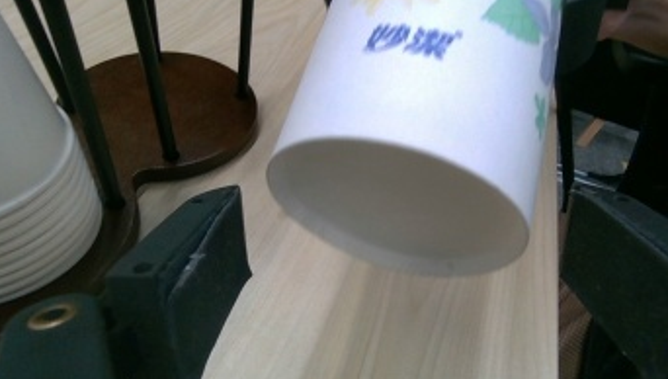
(1) What's the distance to the paper cup seen at (x=418, y=131) from the camera position? In centimetres, please.
Solution: Estimated at 7.1 cm.
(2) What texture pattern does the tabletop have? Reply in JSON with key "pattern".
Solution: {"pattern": "wood grain"}
(3) Tell me the distance between the camera and the spot at pixel (x=536, y=323). In centimetres, please.
Solution: Roughly 20.4 cm.
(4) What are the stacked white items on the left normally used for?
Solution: Holding drinks
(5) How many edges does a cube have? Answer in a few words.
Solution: Twelve edges
(6) What's the camera depth reading for the spot at pixel (x=174, y=323)? In centimetres, please.
Solution: 6.8 cm, roughly.
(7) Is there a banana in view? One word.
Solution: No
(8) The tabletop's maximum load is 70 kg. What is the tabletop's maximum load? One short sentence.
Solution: The tabletop's maximum load is 70 kg.
